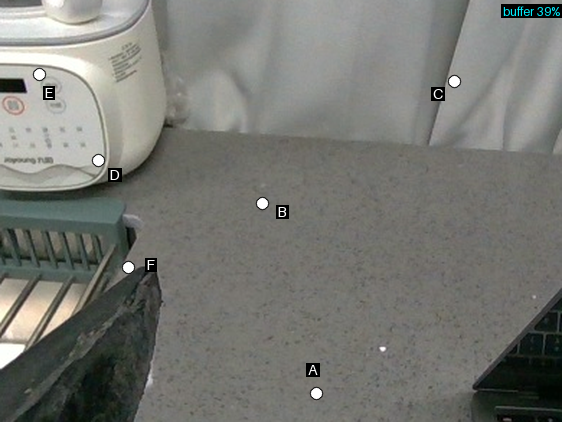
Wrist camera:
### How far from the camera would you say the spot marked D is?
0.569 m.

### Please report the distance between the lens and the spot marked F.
0.523 m.

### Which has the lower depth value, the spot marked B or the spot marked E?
The spot marked E.

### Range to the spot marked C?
0.646 m.

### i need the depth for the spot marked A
0.415 m.

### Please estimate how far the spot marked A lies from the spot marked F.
0.208 m.

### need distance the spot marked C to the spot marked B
0.266 m.

